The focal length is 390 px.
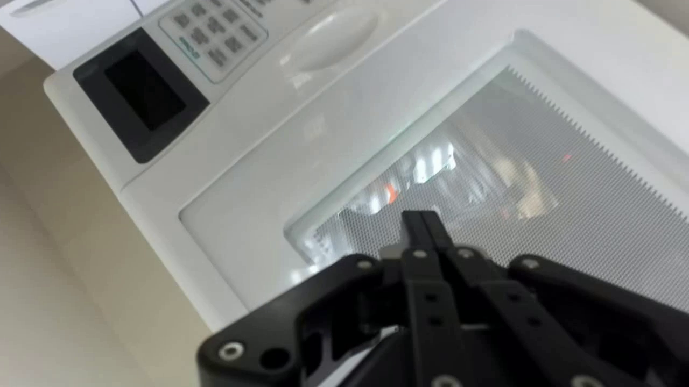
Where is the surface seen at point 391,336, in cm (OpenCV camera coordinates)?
(1.0, 3.4, 9.4)

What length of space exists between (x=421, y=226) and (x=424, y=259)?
2.8 cm

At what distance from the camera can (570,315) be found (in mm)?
108

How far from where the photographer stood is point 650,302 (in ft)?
0.34

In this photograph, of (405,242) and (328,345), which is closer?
(328,345)

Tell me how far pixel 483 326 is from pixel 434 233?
49 millimetres

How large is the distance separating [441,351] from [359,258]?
0.05 meters

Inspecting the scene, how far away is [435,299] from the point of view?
0.10m

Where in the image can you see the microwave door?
[259, 204]

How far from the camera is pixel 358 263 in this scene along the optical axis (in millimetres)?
118

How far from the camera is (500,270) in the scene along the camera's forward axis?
123 millimetres

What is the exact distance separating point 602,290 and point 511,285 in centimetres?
2.7

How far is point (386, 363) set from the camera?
0.277 ft

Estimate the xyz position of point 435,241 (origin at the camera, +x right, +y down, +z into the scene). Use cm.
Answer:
(3.1, 1.6, 13.8)

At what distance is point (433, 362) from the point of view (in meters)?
0.07

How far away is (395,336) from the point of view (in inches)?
3.68
